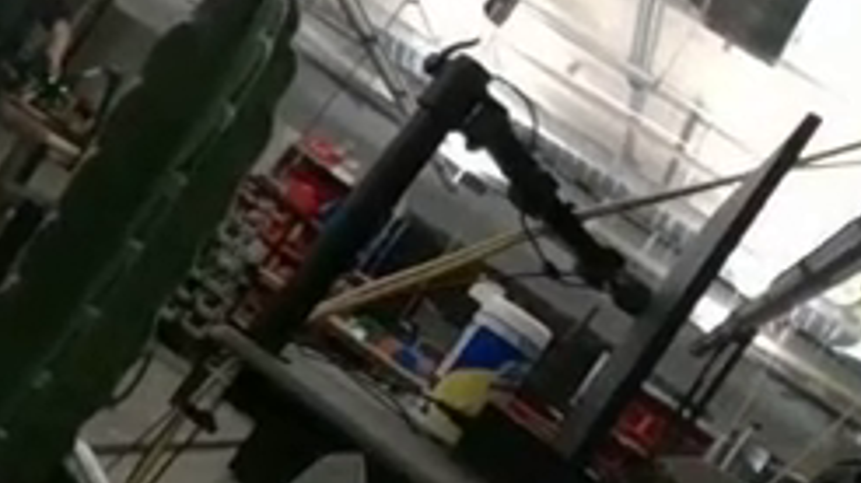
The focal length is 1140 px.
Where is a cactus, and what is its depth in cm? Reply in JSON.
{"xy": [33, 372], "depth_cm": 44.4}
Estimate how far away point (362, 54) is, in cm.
515.7
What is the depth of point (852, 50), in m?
4.11
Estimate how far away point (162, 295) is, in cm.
47.6
